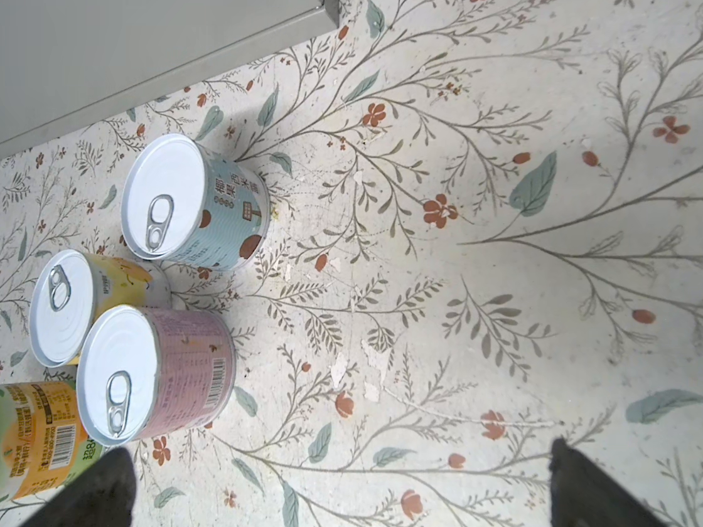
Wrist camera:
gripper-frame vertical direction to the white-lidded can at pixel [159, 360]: down
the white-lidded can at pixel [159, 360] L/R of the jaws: left
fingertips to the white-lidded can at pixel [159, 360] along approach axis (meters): 0.119
